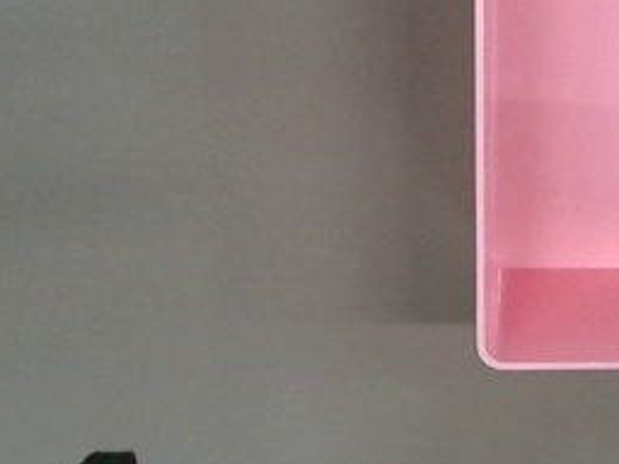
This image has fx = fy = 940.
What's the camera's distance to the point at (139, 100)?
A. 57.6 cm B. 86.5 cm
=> A
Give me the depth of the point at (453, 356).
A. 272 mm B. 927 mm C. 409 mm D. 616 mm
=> D
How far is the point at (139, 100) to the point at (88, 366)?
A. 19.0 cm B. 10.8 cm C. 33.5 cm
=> A
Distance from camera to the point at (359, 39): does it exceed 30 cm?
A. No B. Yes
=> B
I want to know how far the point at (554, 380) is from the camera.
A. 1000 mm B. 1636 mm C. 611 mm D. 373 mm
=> C
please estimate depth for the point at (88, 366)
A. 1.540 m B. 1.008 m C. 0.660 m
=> C
